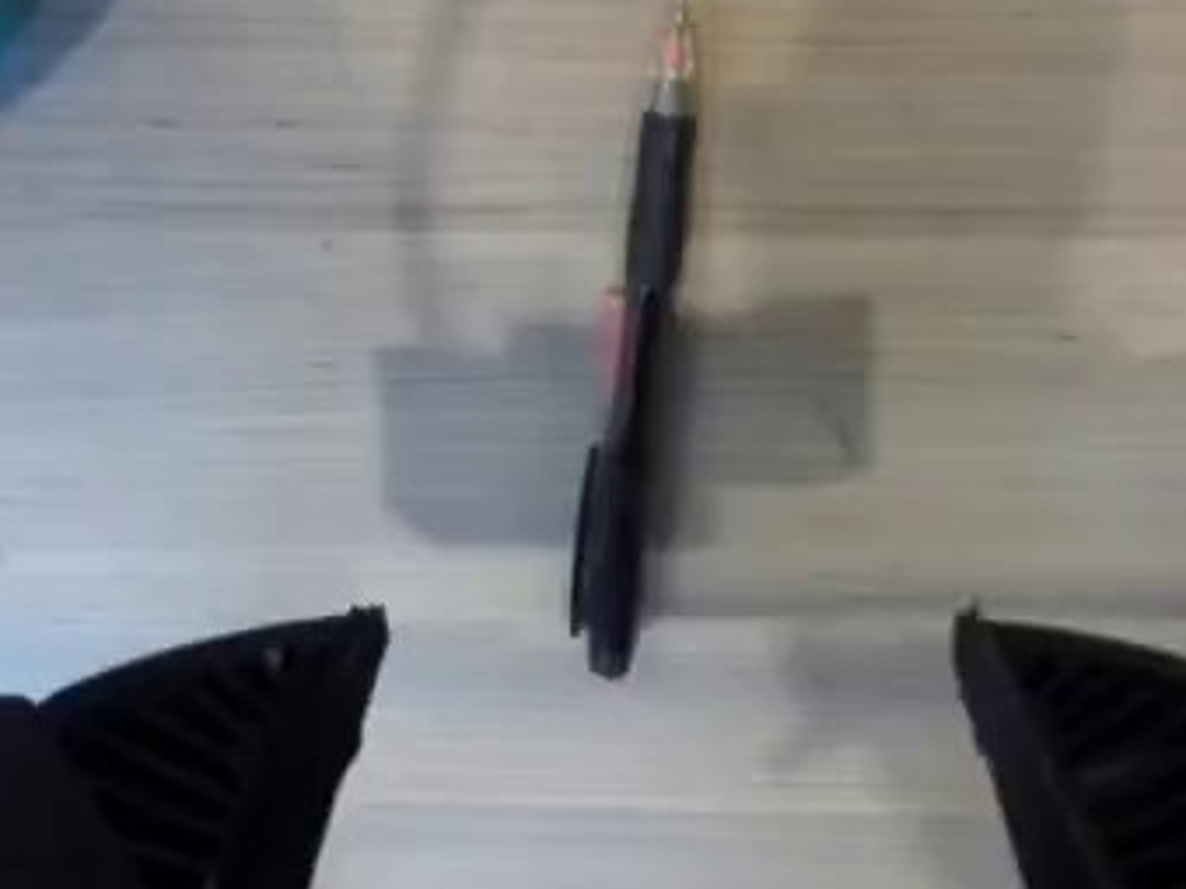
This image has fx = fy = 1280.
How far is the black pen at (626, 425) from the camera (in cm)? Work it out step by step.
Physical size ~ 14.4 cm
Opposite edges: (596, 672), (677, 15)
Size in pixels = sqrt((677 - 596)**2 + (672 - 15)**2) = 662 px
Distance = focal length * physical size / size in pixels = 1280 * 14.4 / 662 = 27.8 cm
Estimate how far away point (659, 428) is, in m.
0.283
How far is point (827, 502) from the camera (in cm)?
28.8
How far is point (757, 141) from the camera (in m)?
0.259
